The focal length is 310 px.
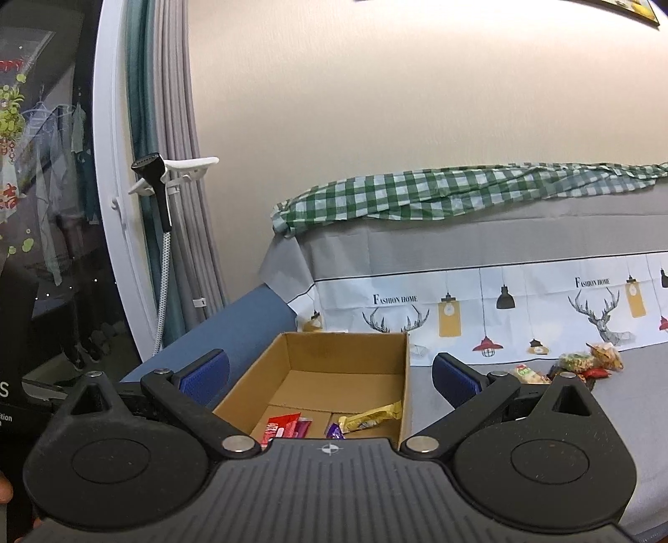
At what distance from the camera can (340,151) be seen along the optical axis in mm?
1024

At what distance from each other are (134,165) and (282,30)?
0.792m

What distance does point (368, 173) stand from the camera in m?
1.013

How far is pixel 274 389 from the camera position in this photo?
0.629 m

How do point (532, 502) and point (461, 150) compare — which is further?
point (461, 150)

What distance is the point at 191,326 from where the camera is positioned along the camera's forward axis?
1.079 m

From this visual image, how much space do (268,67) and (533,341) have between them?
1308 millimetres

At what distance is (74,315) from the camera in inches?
48.88

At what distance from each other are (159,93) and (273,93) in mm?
465

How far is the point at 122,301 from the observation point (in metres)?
1.099

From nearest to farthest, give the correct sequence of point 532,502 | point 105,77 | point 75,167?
point 532,502 < point 105,77 < point 75,167

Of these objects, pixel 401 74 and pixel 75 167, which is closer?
pixel 401 74

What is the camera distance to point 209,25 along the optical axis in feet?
3.335

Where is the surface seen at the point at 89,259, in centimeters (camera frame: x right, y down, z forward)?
(-121.3, -10.3, 122.7)

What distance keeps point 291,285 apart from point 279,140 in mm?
569

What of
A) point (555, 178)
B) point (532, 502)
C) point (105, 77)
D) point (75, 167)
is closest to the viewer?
point (532, 502)

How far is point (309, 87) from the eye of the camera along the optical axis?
99.9 centimetres

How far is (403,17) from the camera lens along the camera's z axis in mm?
831

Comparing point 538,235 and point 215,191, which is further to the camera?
point 215,191

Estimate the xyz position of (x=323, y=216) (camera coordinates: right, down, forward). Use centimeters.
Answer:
(-2.2, -18.4, 90.6)

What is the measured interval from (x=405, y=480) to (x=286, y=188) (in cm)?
114.8

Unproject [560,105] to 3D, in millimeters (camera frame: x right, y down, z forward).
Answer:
(805, -608, 742)

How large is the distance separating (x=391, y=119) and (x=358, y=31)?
1.308 ft
